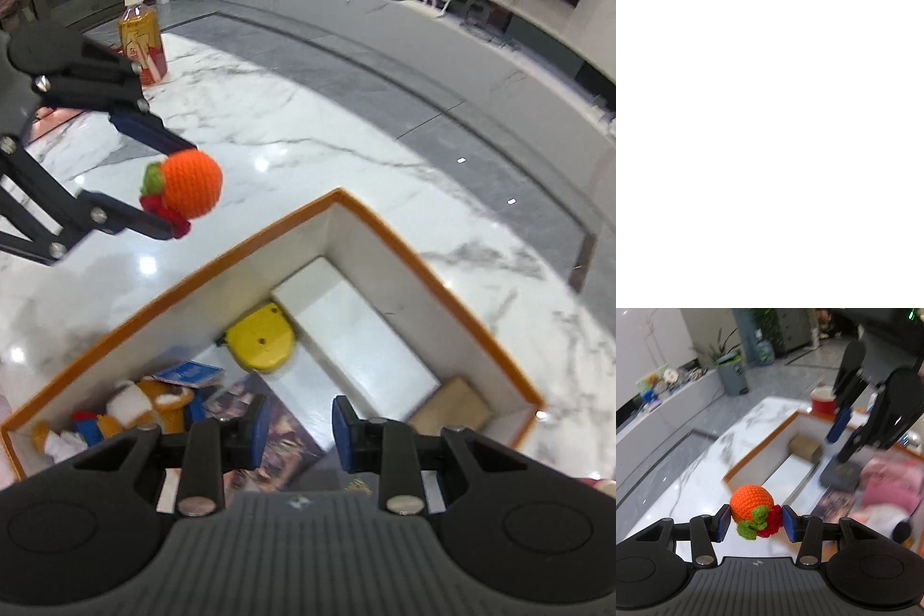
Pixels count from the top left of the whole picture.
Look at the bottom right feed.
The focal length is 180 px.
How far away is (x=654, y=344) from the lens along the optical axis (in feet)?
3.140

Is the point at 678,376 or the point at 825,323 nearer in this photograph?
the point at 678,376

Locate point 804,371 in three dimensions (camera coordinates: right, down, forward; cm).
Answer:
(37.9, -93.9, 162.4)

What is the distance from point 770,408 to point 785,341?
73.64 inches

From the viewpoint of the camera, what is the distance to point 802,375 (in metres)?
1.570

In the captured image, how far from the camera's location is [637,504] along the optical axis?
2.878 ft

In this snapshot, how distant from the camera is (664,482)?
0.967 meters

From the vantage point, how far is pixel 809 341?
2192 millimetres

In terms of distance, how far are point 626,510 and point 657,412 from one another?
2.607 ft

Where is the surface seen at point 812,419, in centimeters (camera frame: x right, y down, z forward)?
(7.8, -7.6, 30.5)

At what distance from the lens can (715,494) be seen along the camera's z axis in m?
0.363

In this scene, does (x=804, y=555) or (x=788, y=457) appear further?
(x=788, y=457)

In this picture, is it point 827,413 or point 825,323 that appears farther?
point 825,323

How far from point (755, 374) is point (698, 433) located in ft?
3.441

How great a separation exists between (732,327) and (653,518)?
1945 mm

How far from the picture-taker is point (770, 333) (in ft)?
5.706

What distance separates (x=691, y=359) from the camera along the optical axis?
1304mm
